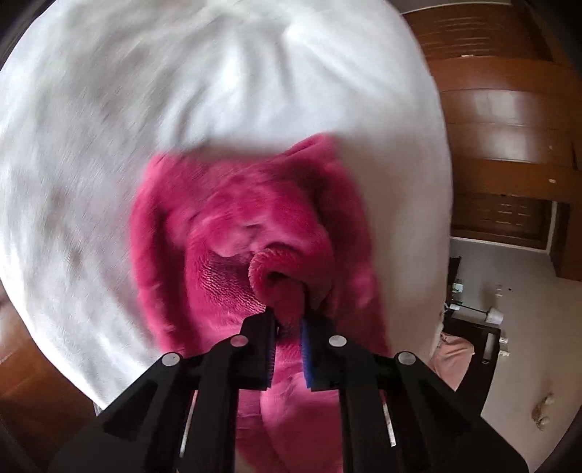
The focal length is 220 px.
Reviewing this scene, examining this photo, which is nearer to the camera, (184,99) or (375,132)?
(184,99)

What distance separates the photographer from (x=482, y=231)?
7.747 ft

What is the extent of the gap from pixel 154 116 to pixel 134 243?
110 mm

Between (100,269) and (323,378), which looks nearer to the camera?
(323,378)

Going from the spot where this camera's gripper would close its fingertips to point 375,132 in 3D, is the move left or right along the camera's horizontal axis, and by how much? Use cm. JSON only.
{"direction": "right", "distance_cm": 11.6}

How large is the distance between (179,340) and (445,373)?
1.713 meters

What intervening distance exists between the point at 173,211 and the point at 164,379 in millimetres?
124

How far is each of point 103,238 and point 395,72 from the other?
462mm

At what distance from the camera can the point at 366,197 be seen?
269 mm

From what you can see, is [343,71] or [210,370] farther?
[343,71]

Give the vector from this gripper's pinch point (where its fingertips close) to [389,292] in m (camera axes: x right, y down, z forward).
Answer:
(0.166, 0.049, 0.208)

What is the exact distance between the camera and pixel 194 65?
159mm

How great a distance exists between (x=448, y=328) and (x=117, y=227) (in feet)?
7.224

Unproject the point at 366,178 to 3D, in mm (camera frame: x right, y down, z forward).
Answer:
(96, -79, 263)

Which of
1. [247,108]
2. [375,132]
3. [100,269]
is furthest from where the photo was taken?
[375,132]

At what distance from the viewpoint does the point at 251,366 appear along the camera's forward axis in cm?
7.3

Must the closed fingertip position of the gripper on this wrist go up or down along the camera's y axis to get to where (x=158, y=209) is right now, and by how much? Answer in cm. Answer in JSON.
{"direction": "up", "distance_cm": 5.9}

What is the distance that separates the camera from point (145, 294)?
0.147 m

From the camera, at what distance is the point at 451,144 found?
185.3cm

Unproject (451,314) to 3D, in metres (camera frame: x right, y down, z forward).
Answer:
(1.515, 0.680, 1.621)

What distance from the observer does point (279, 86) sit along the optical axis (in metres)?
0.204

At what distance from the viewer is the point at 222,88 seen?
0.177m

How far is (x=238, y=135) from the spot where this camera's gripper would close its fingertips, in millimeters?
140

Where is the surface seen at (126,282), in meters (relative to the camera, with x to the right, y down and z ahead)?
(-0.133, 0.033, 0.147)

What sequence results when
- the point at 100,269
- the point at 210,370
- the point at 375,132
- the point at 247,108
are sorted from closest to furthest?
1. the point at 210,370
2. the point at 100,269
3. the point at 247,108
4. the point at 375,132

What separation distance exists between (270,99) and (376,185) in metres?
0.172

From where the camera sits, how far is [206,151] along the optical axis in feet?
0.544
